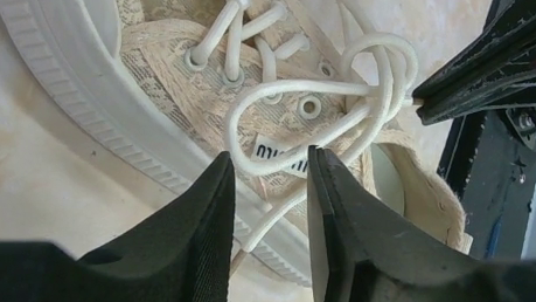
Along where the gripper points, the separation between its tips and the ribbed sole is 4.7cm.
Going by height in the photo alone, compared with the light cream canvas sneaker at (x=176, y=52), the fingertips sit lower.
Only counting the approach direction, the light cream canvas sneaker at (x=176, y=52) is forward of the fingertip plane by 4.5cm.
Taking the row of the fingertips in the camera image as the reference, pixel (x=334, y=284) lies below it.
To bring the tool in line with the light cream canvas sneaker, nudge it left.
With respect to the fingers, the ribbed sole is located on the left.
